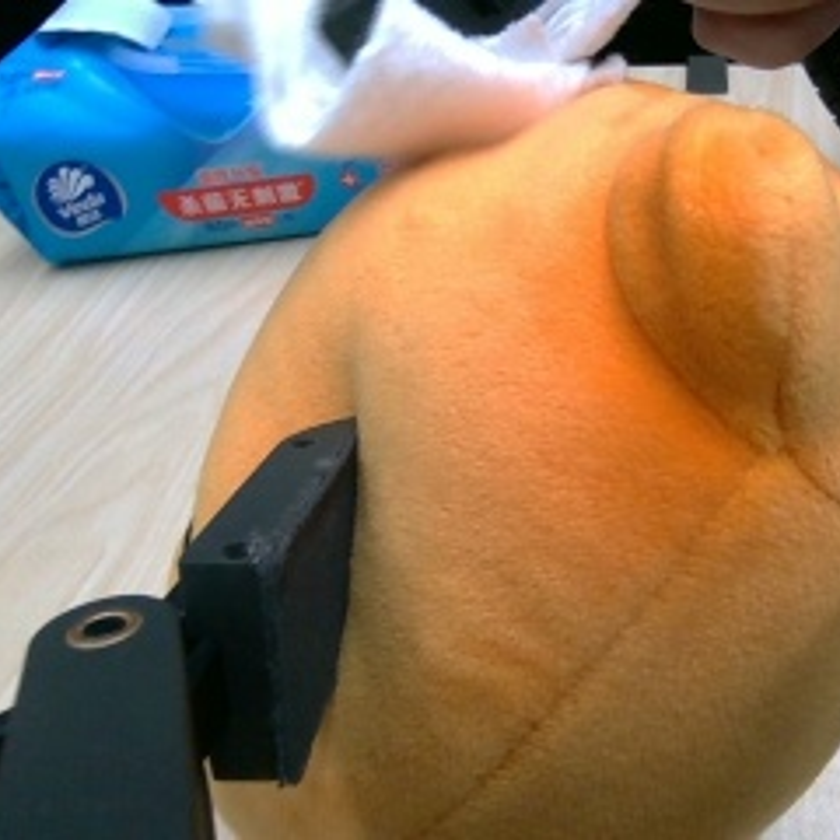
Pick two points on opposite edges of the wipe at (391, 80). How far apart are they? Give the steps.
Physical size ~ 5.1 cm
Opposite edges: (257, 80), (617, 80)
Apparent size = 617 - 257 = 360 px
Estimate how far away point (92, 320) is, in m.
0.289
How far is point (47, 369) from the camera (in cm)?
27.1
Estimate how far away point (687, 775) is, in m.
0.073
